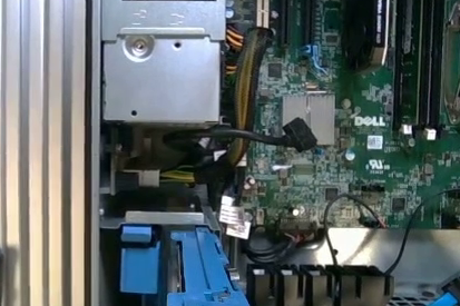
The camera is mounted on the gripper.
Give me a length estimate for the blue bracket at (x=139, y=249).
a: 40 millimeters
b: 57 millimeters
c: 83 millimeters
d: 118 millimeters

a: 40 millimeters

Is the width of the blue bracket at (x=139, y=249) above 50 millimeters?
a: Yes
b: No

b: No

